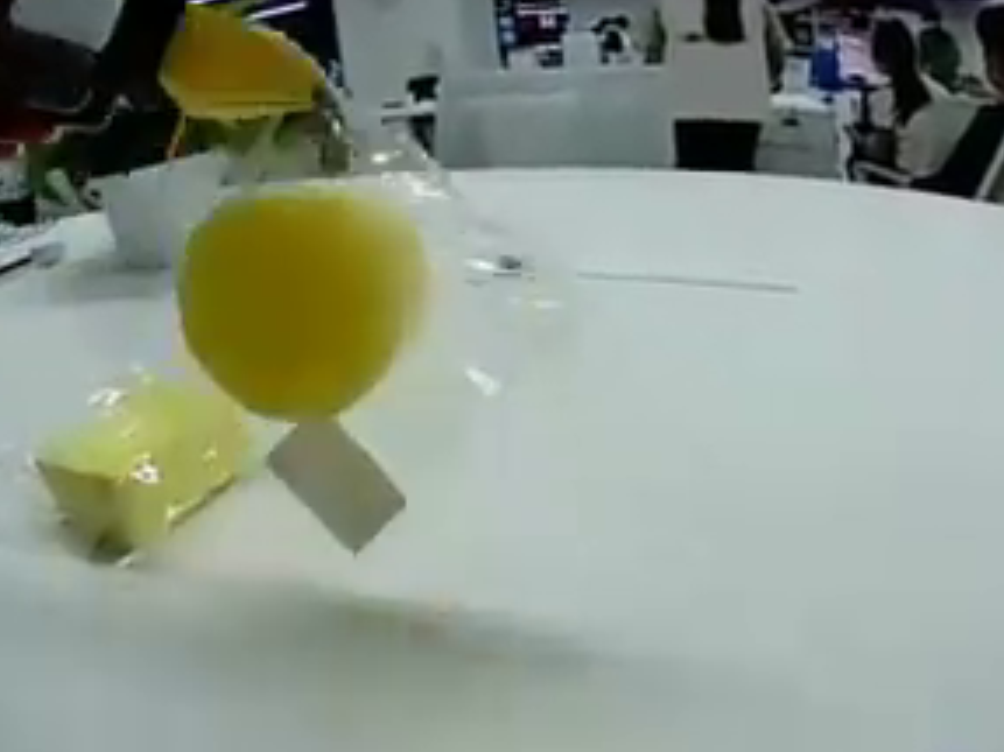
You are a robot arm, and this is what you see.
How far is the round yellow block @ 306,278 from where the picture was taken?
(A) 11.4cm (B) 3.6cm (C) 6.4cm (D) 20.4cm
D
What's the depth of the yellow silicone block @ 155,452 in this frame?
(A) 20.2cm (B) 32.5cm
B
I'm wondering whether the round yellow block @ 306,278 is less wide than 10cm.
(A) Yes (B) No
A
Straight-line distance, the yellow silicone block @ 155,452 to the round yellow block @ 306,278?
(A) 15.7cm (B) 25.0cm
A
